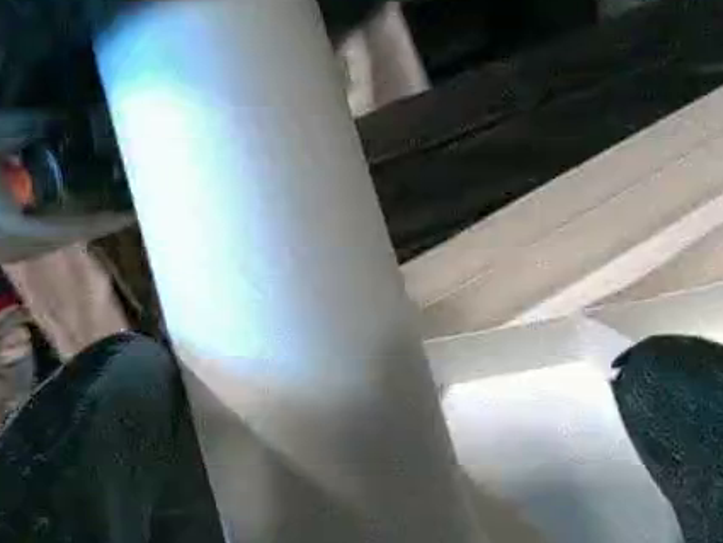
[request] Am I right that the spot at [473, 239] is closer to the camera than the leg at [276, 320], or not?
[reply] No
